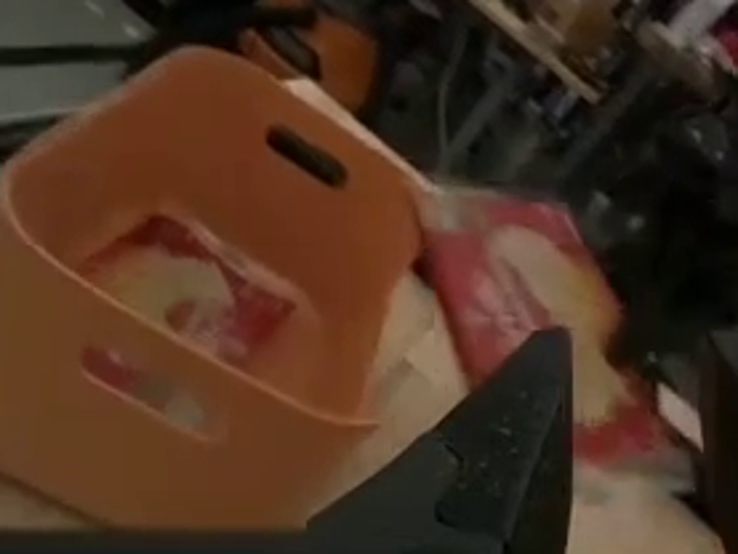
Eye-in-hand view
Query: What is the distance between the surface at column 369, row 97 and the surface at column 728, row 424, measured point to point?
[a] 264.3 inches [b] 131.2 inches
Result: [b] 131.2 inches
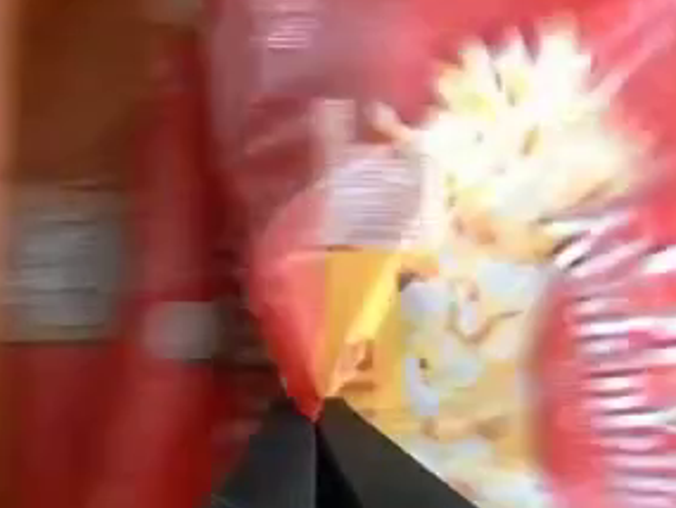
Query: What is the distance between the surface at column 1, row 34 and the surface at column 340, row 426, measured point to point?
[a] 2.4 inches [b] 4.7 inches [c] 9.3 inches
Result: [b] 4.7 inches
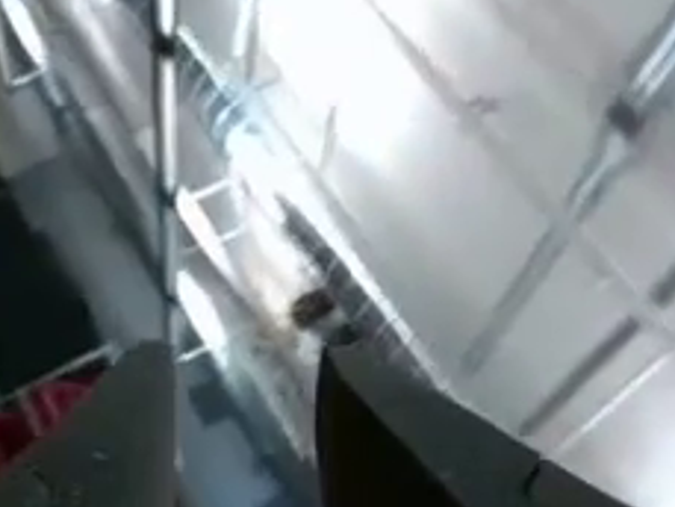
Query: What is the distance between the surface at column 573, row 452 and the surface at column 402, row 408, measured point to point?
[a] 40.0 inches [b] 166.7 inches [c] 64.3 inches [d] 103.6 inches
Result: [b] 166.7 inches
